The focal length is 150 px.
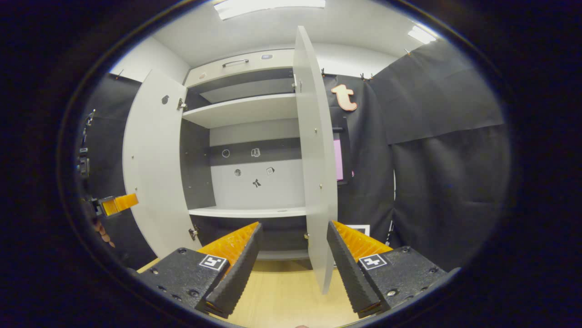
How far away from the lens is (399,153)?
2.903 feet

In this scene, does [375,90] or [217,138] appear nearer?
[217,138]

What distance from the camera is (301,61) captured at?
0.268 metres

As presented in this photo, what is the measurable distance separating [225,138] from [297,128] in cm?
37.9

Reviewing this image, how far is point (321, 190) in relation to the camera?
0.785ft

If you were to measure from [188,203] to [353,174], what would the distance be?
3.355ft

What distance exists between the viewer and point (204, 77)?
0.426 metres

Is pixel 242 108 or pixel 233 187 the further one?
pixel 233 187

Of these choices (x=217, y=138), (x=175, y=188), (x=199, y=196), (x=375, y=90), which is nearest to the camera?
(x=175, y=188)

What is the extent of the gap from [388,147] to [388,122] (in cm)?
23.4

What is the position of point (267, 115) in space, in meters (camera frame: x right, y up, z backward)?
(-0.114, 0.265, -0.619)

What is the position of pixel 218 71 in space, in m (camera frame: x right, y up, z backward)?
(-0.308, 0.459, -0.429)

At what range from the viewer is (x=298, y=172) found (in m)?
0.723

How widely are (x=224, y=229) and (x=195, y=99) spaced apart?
0.777 meters

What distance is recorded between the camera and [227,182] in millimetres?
714

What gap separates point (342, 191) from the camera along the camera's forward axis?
1001 mm

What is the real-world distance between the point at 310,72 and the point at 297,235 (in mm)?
795

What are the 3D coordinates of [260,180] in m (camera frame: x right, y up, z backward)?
(-0.158, -0.072, -0.720)

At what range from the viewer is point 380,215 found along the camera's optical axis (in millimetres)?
1015

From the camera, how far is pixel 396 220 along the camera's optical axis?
0.960m

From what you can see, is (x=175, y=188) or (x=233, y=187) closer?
(x=175, y=188)

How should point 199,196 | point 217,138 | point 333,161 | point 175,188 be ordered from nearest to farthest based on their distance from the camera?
point 333,161
point 175,188
point 199,196
point 217,138

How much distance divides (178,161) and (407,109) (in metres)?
1.341
